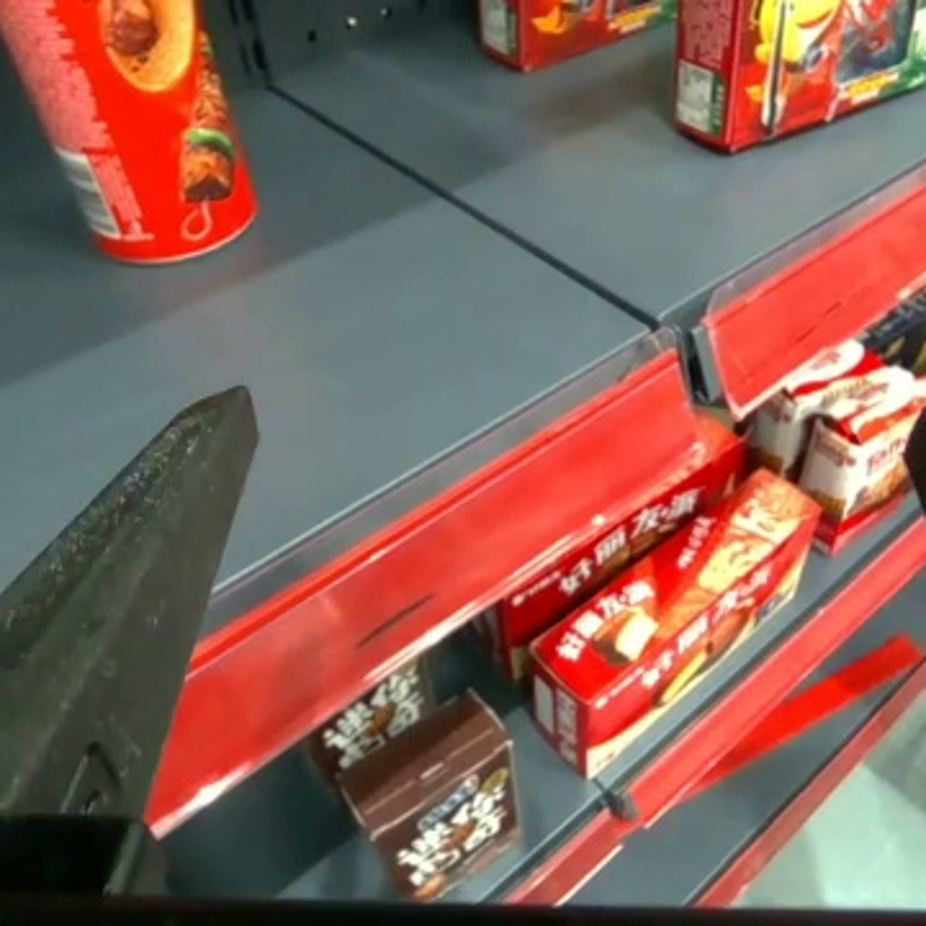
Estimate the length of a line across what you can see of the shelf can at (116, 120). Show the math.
Physical size ≈ 6.1 cm
Endpoints: (51, 141), (221, 88)
Apparent size = sqrt((221 - 51)^2 + (141 - 88)^2) = 178 px
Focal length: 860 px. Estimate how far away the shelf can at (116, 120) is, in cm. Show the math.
Depth = focal length * physical size / apparent size = 860 * 6.1 / 178 = 29.5 cm
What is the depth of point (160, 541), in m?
0.096
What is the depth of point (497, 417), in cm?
26.6
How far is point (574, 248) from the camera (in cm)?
32.7
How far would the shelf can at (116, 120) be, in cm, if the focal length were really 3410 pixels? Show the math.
Depth = focal length * physical size / apparent size = 3410 * 6.1 / 178 = 116.9 cm
